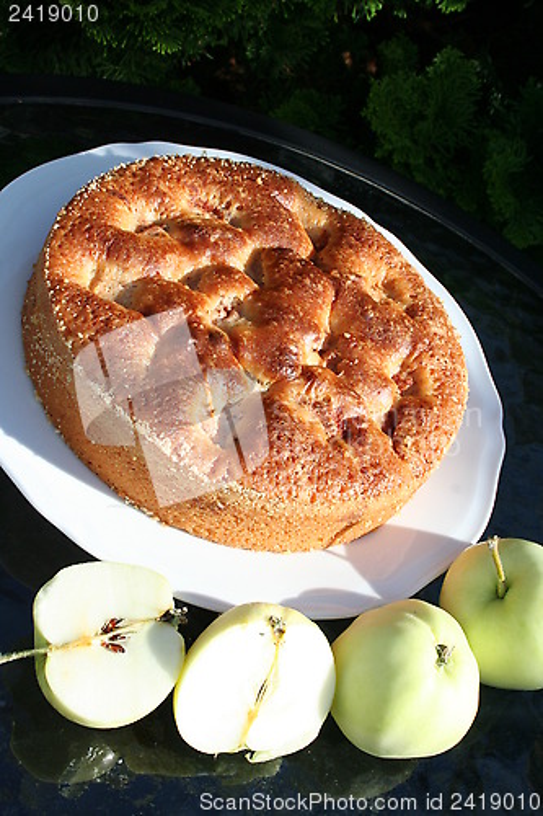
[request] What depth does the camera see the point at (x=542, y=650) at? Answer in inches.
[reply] 32.4 in
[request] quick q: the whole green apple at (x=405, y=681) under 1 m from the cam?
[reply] Yes
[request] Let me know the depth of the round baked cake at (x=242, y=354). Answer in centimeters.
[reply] 84.6 cm
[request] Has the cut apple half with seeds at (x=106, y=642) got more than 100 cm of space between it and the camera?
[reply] No
